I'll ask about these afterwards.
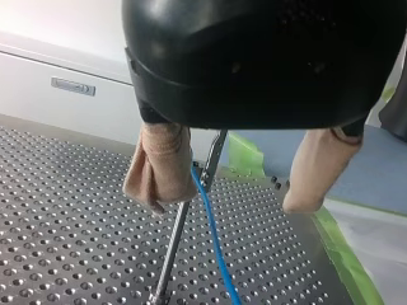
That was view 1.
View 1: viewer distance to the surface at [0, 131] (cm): 58.3
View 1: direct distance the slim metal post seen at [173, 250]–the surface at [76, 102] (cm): 86.0
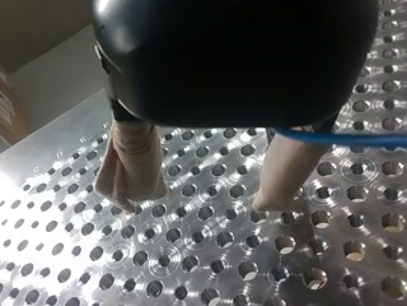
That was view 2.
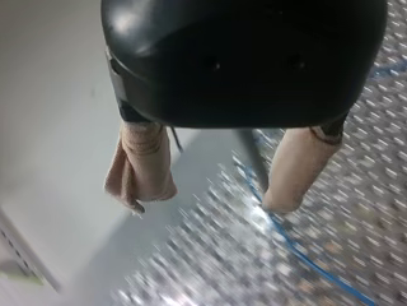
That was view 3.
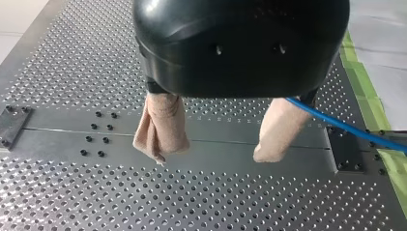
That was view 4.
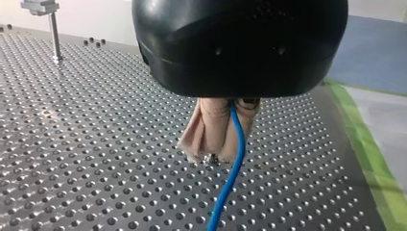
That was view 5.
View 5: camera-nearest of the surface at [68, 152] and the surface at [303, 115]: surface at [68, 152]
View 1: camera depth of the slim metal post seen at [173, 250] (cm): 30.8
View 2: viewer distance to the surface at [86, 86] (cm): 176.0
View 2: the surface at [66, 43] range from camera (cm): 220.2
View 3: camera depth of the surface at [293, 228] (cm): 33.8
